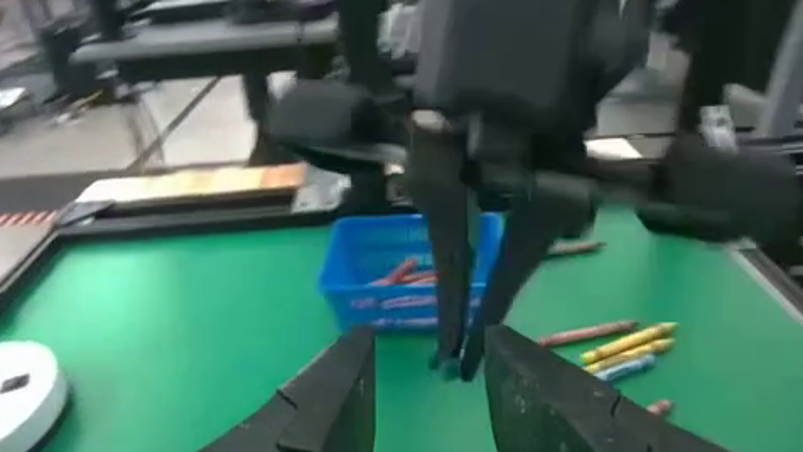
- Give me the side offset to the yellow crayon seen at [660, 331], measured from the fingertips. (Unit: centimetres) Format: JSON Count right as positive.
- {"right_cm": 20.7}
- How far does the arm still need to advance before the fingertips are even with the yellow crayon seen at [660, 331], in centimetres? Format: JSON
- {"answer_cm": 28.4}
